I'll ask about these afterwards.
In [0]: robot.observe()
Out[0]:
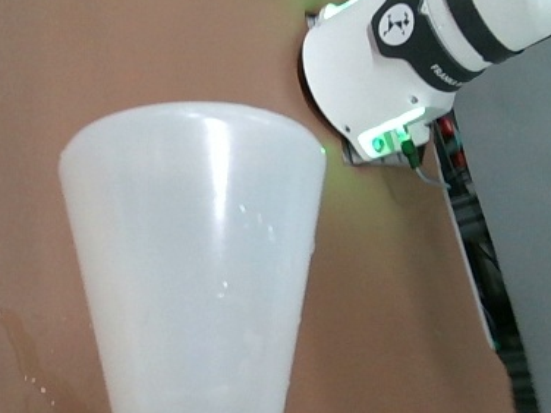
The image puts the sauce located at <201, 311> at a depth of 5 in.
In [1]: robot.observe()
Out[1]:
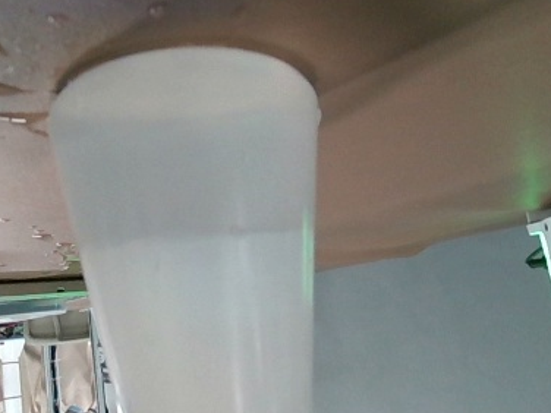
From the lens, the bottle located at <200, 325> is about 5 in away.
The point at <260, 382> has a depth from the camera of 5 in.
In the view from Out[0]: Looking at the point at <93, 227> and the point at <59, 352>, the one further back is the point at <59, 352>.
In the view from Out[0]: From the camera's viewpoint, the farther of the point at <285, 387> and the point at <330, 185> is the point at <330, 185>.
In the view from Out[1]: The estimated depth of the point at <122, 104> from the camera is 5 in.
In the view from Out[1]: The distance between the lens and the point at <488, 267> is 56 in.
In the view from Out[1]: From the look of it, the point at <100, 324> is 5 in from the camera.
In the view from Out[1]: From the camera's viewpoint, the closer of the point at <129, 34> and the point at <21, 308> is the point at <129, 34>.
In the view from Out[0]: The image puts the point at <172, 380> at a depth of 5 in.
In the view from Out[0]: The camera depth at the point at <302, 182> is 5 in.
